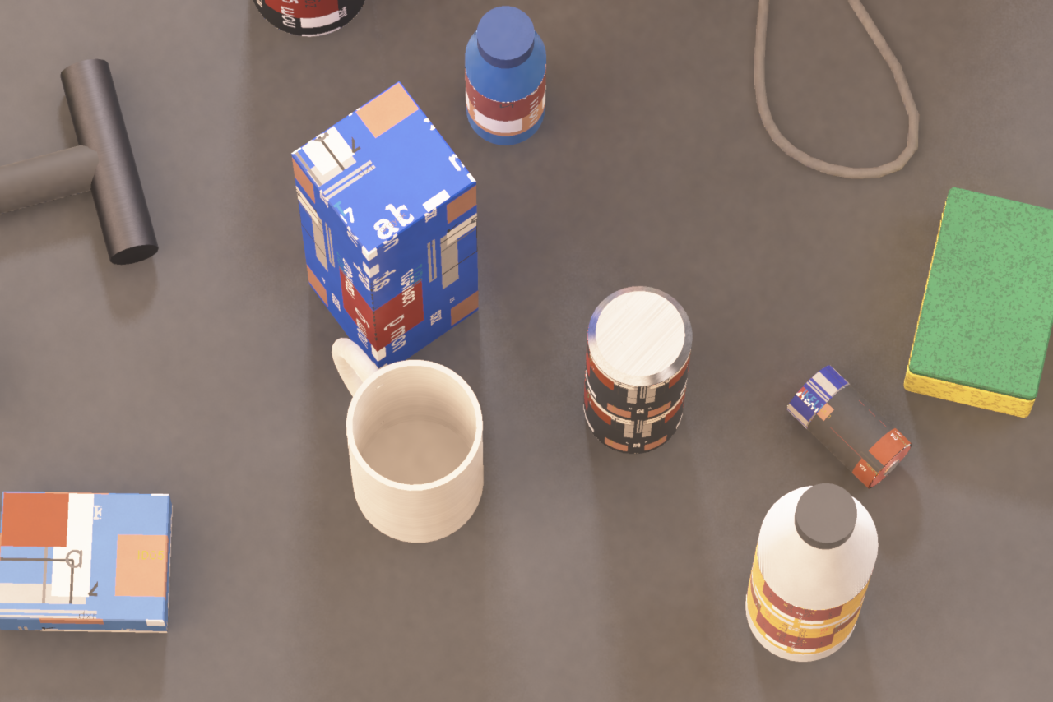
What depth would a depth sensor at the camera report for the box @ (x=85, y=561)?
2.34 metres
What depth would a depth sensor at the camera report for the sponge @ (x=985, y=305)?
2.37 metres
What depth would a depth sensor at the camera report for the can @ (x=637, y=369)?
2.26 metres
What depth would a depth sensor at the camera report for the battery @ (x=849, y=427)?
2.36 metres
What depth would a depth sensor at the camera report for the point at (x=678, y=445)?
2.39 metres
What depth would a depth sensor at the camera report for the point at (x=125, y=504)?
2.35 metres
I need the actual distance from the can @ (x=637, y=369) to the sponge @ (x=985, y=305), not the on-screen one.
0.22 metres
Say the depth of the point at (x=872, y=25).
2.45 metres
